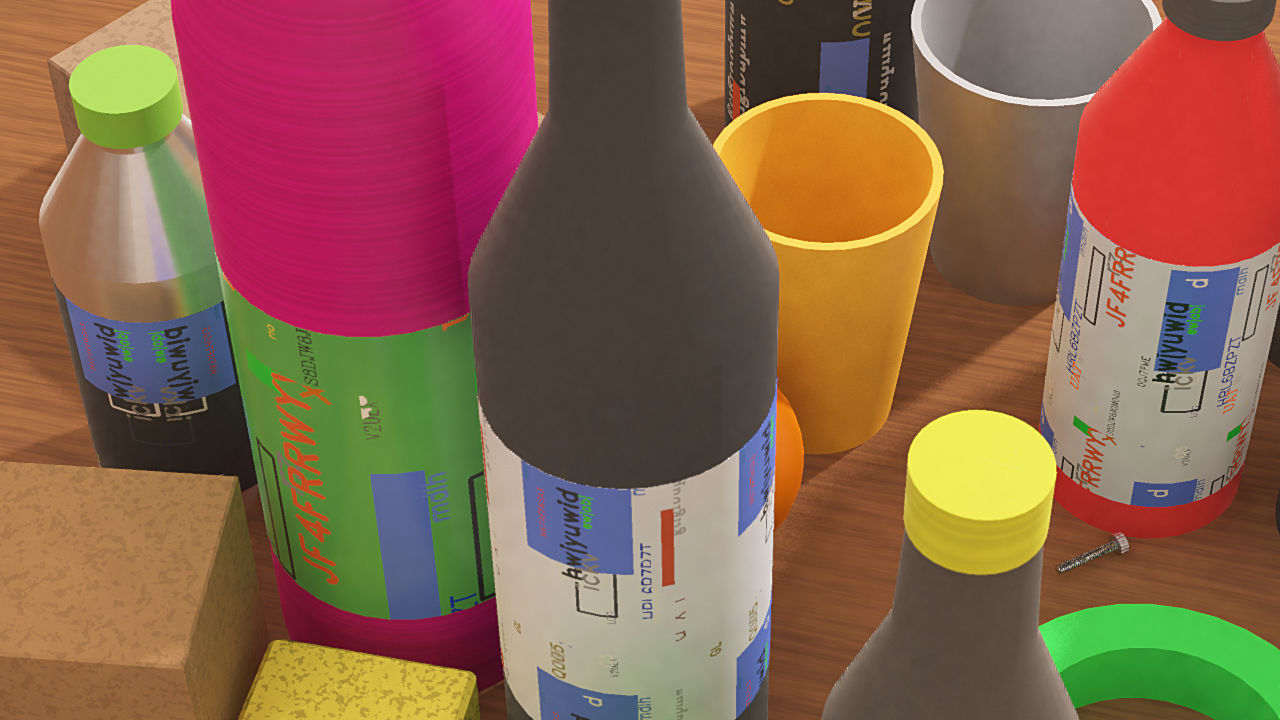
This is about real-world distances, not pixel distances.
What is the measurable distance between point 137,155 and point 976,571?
1.017ft

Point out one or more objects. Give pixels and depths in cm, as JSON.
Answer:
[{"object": "cup", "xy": [1008, 136], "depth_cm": 82.5}, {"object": "bolt", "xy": [1113, 545], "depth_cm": 80.9}]

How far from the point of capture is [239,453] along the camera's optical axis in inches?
31.74

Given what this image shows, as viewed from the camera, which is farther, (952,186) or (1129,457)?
(952,186)

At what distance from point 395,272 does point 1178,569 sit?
0.950ft

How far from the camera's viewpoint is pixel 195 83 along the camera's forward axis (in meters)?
0.632

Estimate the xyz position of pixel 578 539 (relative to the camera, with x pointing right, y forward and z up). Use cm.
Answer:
(-1.5, 65.2, -4.5)

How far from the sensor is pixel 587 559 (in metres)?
0.657

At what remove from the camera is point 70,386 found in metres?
0.872

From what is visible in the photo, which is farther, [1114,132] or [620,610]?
[1114,132]

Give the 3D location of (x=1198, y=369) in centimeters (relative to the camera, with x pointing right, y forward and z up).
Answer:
(16.3, 76.3, -0.3)

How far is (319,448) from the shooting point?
702mm

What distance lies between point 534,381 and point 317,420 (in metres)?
0.098

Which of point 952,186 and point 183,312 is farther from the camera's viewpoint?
point 952,186

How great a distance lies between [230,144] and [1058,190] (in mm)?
314

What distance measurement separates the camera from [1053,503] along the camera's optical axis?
2.716 feet

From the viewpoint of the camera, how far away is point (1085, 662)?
29.78 inches

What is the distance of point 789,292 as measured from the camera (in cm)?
78.3
